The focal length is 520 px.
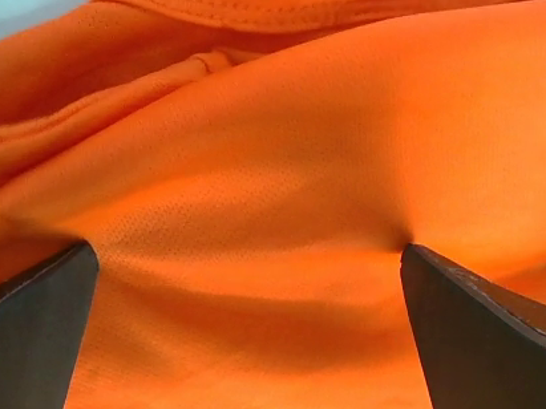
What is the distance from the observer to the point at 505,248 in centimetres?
16.8

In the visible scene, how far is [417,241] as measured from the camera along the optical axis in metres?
0.153

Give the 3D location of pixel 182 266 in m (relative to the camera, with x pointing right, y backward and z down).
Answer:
(-0.024, -0.137, 0.016)

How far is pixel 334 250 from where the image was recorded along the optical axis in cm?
14.8

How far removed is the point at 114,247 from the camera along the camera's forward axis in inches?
5.13

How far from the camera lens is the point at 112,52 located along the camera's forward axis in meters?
0.122

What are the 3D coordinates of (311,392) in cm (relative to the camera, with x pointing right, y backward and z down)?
(1.2, -16.6, 5.9)

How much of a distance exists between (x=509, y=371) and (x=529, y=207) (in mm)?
84

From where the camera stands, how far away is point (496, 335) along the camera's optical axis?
0.094 meters

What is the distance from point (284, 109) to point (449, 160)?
1.95 inches

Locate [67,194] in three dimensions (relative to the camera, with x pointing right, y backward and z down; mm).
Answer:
(-47, -117, -2)

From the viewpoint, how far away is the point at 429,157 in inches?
5.56

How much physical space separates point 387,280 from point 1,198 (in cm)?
10.9

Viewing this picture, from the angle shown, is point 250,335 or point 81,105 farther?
point 250,335

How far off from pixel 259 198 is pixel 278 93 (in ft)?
0.088

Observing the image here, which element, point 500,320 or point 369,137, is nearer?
point 500,320

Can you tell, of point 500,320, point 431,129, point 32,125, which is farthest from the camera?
point 431,129

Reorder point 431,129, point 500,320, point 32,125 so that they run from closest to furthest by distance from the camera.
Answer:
point 500,320, point 32,125, point 431,129

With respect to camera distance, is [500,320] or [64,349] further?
[64,349]

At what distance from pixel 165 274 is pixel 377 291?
0.066m

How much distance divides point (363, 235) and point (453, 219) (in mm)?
28

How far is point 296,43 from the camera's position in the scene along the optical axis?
0.133 metres

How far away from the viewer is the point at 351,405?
17.1 cm
